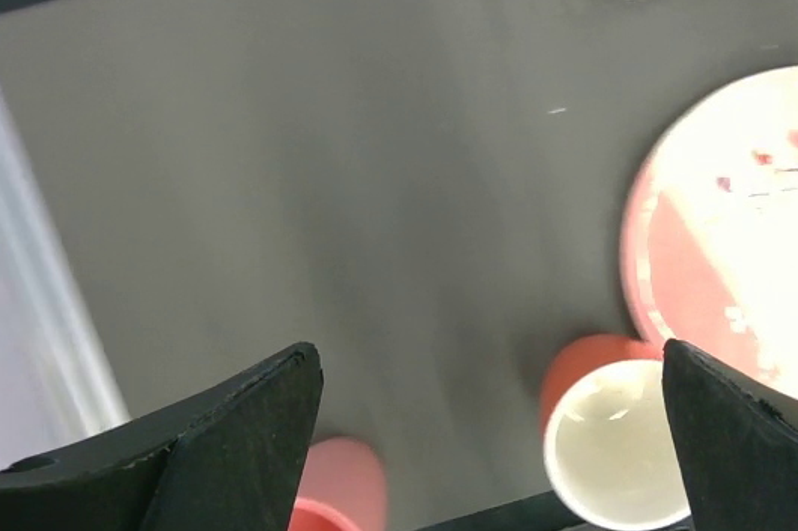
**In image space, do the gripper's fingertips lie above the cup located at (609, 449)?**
yep

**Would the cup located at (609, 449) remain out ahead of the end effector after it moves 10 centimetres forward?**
nope

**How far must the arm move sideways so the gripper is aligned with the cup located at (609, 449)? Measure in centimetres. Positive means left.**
-6.8

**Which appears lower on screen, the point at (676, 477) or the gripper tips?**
the point at (676, 477)

